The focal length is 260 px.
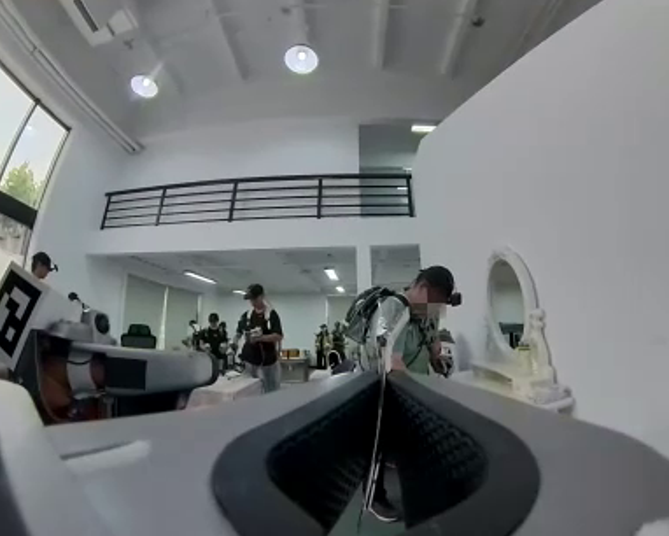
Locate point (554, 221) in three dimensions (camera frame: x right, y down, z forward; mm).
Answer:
(1030, -212, 969)

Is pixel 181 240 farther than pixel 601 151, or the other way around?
pixel 181 240

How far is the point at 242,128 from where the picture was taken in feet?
15.980

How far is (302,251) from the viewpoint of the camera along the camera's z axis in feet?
13.945

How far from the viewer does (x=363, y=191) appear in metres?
4.337

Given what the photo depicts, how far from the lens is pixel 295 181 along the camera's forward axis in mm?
4493

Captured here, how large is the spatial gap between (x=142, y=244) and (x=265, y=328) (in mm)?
3424

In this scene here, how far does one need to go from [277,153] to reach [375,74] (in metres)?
2.644

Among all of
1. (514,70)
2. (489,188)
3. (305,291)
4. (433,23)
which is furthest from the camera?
(305,291)

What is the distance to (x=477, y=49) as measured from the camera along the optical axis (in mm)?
3632

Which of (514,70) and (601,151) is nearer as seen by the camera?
(601,151)

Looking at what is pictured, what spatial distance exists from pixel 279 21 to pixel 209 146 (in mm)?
2683

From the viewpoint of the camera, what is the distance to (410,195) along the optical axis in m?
4.212

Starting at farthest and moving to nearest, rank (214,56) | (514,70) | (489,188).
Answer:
(214,56), (489,188), (514,70)

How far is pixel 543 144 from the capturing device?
0.973 meters

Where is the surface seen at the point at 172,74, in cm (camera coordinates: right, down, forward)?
(-363.5, -394.6, 455.1)

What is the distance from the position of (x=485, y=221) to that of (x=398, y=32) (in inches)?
178.12

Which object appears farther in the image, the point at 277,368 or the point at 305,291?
the point at 305,291

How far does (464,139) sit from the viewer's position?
1.945 m

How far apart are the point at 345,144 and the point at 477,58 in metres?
3.258

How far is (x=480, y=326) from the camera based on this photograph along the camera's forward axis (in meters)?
1.822

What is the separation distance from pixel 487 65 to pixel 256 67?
4.789 m

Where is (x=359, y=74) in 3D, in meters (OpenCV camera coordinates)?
(0.379, -4.010, 4.698)
